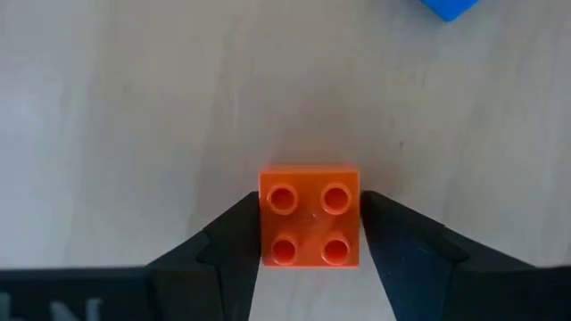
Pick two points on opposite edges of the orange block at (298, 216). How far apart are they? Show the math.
Physical span ≈ 3.2 cm
Edges: (260, 216), (359, 216)
Apparent span = 359 - 260 = 99 px
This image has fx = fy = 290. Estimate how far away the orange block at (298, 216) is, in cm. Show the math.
Distance = focal length × physical span / apparent span = 290 × 3.2 / 99 = 9.4 cm
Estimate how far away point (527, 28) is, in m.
0.102
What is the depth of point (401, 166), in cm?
10.9
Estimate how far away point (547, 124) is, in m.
0.104
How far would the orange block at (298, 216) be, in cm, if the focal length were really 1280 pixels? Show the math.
Distance = focal length × physical span / apparent span = 1280 × 3.2 / 99 = 41.4 cm
